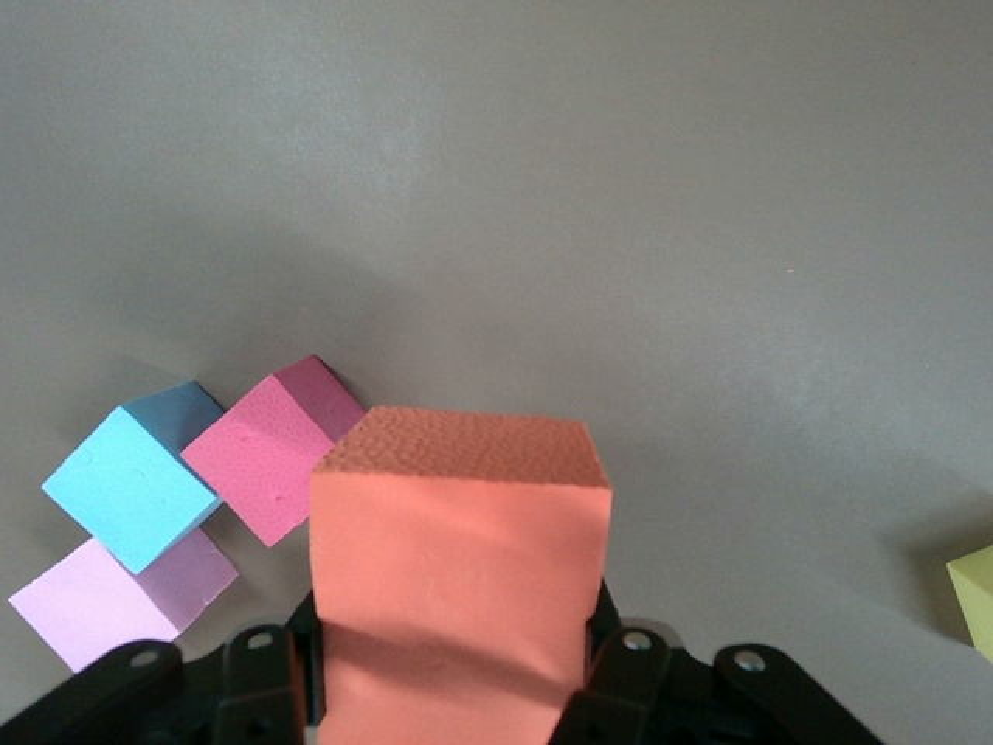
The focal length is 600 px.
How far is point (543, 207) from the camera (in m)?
0.30
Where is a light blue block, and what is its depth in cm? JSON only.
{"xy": [126, 485], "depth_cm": 27.4}
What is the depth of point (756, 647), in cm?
10.8
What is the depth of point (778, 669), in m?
0.10
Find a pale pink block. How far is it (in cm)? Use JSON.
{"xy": [87, 606], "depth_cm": 28.9}
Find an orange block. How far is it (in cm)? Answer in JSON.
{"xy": [460, 523], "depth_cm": 11.4}
